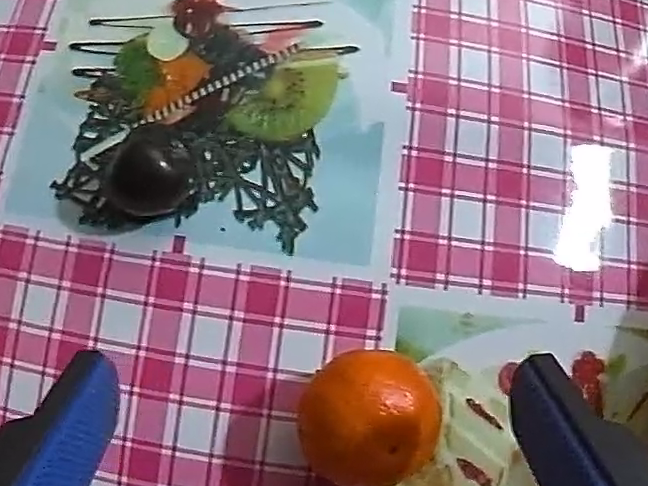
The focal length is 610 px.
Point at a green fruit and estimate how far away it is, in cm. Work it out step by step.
Location: (295, 98)
Endpoints: (249, 136), (336, 63)
Apparent size = sqrt((336 - 249)^2 + (136 - 63)^2) = 114 px
Actual size: about 3.7 cm
Distance from the camera = focal length * actual size / apparent size = 610 * 3.7 / 114 = 19.8 cm
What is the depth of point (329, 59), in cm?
19.6
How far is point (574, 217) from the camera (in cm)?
18.5
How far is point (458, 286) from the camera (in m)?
0.177
